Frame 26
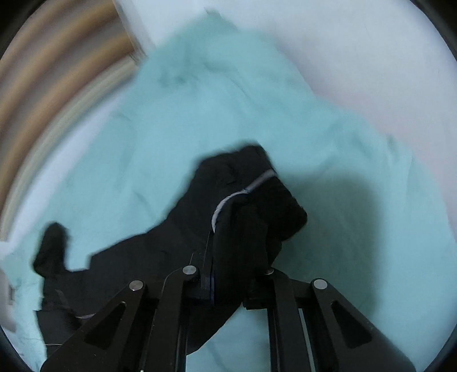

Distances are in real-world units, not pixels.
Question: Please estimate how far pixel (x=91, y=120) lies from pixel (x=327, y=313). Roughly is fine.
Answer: Roughly 845 mm.

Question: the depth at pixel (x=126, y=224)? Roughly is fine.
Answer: Roughly 308 mm.

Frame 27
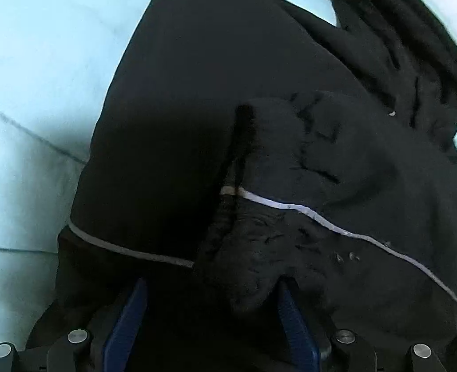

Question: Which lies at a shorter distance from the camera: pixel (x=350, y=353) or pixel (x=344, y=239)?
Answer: Pixel (x=350, y=353).

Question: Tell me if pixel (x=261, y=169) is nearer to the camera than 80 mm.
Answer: No.

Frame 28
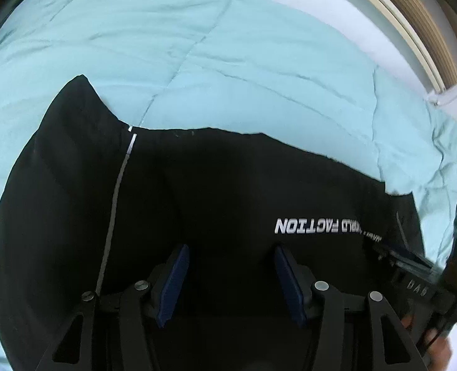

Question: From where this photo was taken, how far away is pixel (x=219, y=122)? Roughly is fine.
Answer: Roughly 189 mm.

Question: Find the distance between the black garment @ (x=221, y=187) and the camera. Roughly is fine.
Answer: Roughly 127 mm.

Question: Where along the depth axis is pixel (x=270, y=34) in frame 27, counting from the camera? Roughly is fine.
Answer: Roughly 159 mm.

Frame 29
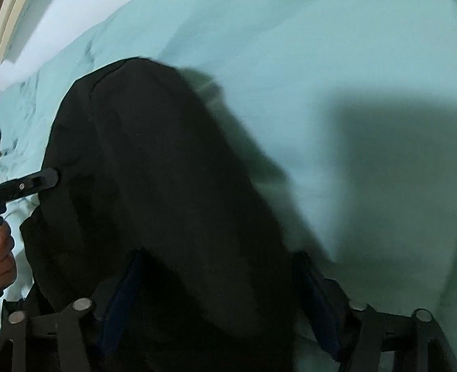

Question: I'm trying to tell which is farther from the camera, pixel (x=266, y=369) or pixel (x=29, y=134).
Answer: Pixel (x=29, y=134).

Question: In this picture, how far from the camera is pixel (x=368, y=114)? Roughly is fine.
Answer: Roughly 87 mm.

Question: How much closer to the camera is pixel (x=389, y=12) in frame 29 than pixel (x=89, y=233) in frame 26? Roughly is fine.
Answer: 309 mm.

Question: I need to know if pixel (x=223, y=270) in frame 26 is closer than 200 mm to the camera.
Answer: Yes.

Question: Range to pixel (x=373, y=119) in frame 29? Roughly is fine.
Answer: Roughly 86 mm.

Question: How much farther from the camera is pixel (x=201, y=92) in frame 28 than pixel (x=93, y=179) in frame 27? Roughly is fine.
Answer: 75 mm.

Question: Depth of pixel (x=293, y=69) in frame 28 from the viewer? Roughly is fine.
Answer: Roughly 257 mm.

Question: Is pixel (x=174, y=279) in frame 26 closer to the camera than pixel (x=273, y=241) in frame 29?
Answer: Yes.

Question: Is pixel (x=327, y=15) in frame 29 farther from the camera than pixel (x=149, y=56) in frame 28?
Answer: No.

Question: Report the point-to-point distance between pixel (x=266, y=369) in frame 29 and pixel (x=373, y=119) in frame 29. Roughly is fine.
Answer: Roughly 110 mm.

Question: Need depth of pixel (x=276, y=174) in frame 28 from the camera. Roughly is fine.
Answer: Roughly 136 mm.

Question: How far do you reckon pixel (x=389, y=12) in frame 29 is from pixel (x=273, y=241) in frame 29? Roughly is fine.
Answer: Roughly 118 mm.

